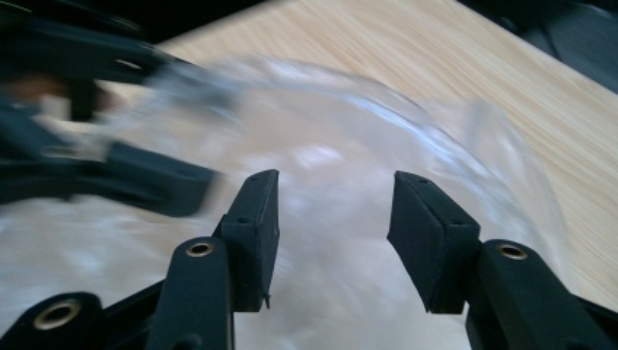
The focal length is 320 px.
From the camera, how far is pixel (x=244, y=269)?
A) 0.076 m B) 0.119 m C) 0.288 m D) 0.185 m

A

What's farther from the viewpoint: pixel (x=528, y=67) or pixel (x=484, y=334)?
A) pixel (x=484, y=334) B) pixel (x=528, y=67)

B

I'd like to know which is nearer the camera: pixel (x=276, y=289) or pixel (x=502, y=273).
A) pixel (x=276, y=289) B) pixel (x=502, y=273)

B

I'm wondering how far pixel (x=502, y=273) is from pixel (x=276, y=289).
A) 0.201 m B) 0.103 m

A

